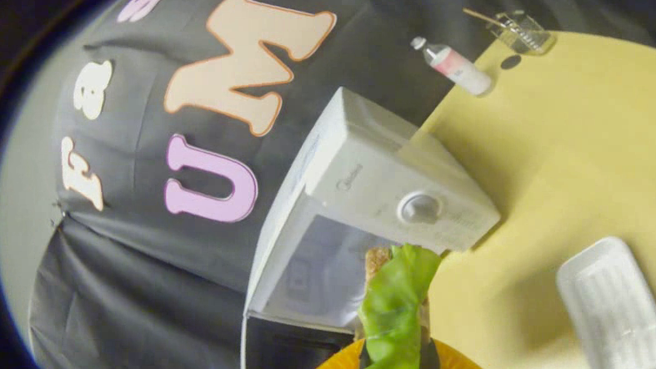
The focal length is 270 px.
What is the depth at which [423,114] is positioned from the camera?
604mm

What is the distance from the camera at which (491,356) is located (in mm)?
206

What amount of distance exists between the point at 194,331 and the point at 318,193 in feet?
3.45

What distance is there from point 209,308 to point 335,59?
0.98m

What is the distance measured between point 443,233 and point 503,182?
133 millimetres

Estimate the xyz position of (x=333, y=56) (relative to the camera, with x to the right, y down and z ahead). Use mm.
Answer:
(-8, -328, 540)

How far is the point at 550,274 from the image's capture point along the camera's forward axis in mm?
195

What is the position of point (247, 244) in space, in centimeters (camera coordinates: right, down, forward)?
(-25.3, 19.1, 77.1)

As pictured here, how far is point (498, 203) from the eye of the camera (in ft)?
1.03

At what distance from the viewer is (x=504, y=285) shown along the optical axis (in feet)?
0.80

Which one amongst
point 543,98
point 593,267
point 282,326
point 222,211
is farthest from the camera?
point 222,211

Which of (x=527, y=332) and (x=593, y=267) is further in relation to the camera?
(x=527, y=332)

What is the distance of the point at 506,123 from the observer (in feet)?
1.18

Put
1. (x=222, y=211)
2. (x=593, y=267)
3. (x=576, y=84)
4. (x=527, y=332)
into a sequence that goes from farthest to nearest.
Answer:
(x=222, y=211) > (x=576, y=84) > (x=527, y=332) > (x=593, y=267)

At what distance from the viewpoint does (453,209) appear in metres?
0.27

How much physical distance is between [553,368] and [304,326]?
16.29 inches

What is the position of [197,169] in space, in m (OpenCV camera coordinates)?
(-0.358, -0.062, 0.662)

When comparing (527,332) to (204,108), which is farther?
(204,108)

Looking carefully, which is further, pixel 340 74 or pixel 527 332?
pixel 340 74

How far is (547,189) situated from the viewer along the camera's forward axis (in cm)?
24.6

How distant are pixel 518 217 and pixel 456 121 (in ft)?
0.97

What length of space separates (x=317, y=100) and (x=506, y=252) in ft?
1.70

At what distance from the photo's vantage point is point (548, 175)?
0.25 metres
